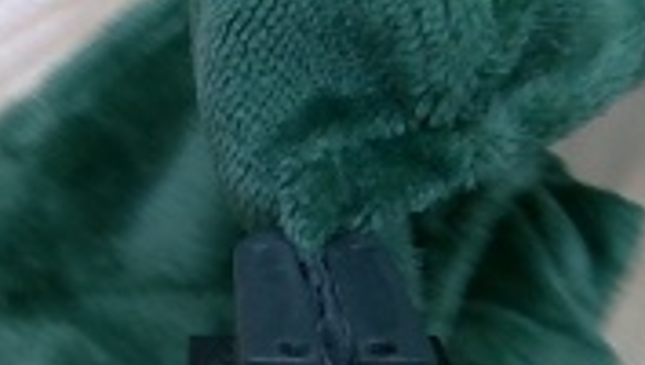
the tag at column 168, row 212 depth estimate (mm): not found
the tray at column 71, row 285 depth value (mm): not in the image
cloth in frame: yes
